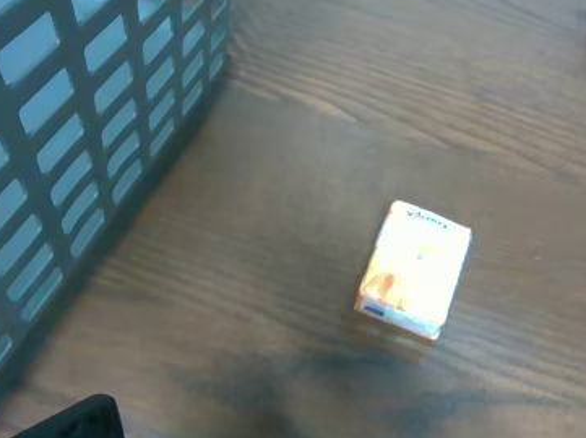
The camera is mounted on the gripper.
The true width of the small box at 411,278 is 52 millimetres.
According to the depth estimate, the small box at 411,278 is 306 millimetres from the camera.
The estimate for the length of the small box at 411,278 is 74 millimetres.
